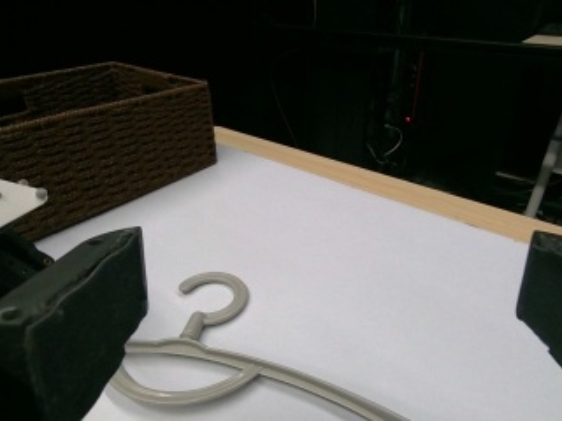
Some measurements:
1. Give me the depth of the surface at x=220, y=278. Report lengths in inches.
~14.1 inches.
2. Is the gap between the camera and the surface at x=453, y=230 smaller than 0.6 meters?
Yes.
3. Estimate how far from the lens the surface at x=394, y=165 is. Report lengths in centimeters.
~180.8 centimeters.
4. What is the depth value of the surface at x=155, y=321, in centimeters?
~32.0 centimeters.
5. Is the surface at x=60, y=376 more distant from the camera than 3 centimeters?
Yes.
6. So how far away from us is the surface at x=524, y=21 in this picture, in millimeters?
~1213 millimeters.
